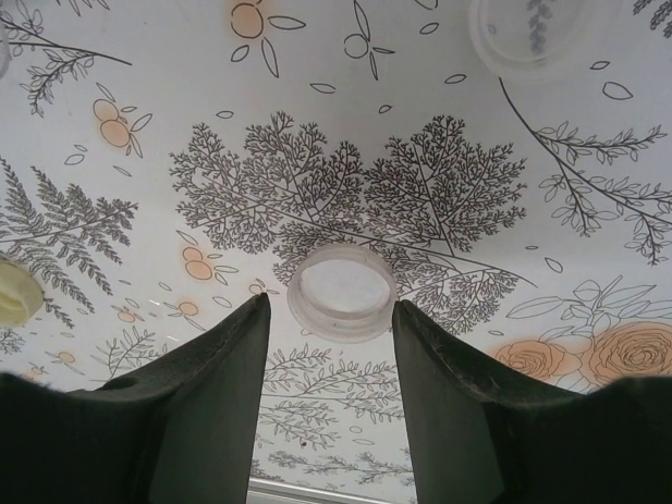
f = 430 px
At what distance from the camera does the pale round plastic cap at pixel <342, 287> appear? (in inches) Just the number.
6.6
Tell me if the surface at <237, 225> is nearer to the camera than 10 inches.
yes
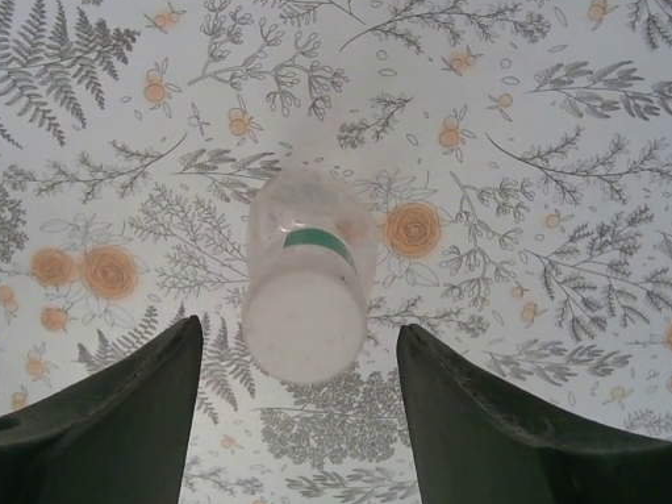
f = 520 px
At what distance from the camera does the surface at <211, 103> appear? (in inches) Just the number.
13.2
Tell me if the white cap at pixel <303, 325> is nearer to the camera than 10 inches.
yes
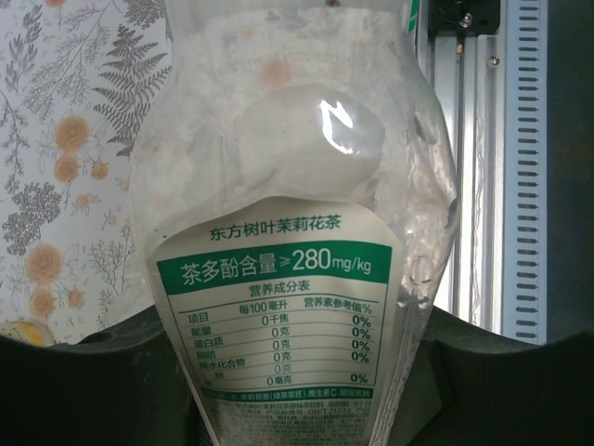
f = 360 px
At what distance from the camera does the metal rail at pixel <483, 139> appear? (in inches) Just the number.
14.3
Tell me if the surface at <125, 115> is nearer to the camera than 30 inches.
yes
